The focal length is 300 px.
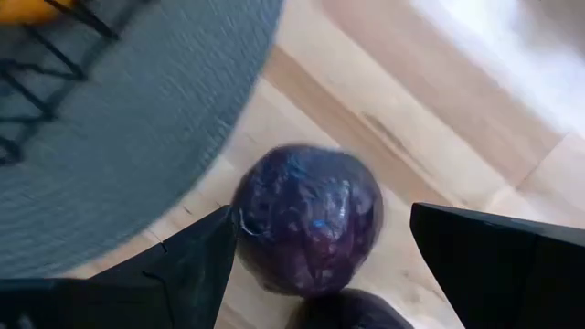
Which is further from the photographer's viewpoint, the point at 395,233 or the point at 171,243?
the point at 395,233

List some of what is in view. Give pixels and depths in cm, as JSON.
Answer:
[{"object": "round dark purple fruit", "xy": [306, 217], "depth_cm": 10.3}]

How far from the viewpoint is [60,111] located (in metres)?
0.150

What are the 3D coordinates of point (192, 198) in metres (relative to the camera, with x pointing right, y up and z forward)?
(-0.055, -0.018, 0.155)

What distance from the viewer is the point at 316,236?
10.2cm

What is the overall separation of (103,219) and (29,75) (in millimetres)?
82

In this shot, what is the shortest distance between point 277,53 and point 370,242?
0.339ft

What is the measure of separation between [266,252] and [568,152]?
0.173 meters

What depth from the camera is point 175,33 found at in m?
0.150

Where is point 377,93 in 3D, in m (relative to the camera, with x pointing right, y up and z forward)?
(0.043, 0.038, 0.156)

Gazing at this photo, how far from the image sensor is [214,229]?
84mm

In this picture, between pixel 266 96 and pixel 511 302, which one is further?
pixel 266 96

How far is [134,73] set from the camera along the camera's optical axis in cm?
15.0

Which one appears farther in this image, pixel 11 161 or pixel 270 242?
pixel 11 161

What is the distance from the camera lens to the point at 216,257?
85 millimetres

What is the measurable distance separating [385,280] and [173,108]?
0.145 m

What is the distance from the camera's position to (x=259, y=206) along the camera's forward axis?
108 mm

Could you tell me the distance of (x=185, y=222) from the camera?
0.512 feet
